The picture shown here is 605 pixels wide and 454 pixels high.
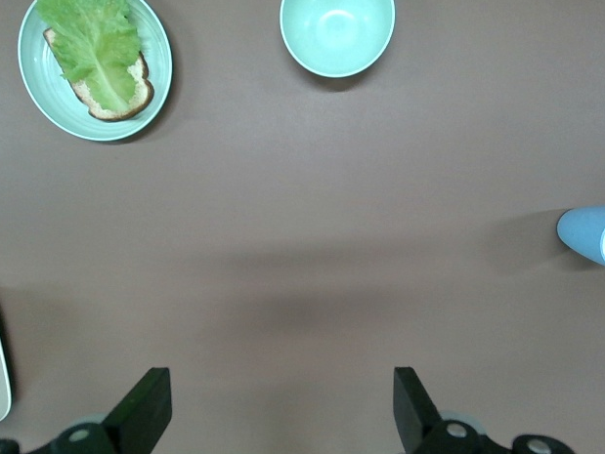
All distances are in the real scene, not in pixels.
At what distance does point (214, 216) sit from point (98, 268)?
0.20 meters

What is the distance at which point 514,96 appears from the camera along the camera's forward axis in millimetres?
501

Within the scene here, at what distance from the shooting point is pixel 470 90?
502mm

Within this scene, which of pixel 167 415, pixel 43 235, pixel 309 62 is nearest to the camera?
pixel 167 415

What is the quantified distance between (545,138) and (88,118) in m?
0.62

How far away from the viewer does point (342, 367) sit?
1.875ft

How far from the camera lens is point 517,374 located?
0.56 m

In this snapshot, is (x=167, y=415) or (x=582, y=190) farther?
(x=582, y=190)

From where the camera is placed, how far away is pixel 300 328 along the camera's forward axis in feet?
1.85

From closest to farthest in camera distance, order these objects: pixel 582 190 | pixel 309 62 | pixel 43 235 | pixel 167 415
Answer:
pixel 167 415
pixel 309 62
pixel 582 190
pixel 43 235

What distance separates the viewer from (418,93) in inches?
19.89

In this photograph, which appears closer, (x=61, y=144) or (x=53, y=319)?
(x=61, y=144)

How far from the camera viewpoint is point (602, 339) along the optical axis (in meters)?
0.55

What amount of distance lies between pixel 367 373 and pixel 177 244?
1.131 feet

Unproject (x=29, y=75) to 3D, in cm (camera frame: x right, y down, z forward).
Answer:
(-36.0, -20.0, 50.3)

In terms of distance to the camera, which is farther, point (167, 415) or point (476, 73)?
point (476, 73)

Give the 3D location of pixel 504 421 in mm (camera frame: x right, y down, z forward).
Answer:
(315, 303, 576)

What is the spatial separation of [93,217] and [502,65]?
1.980ft

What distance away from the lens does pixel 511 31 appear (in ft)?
1.60

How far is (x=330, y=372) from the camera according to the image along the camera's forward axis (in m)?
0.57

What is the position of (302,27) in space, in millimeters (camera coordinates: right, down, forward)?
(0, -254, 483)

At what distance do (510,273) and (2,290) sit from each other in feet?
2.48

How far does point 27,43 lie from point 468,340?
73.6 cm
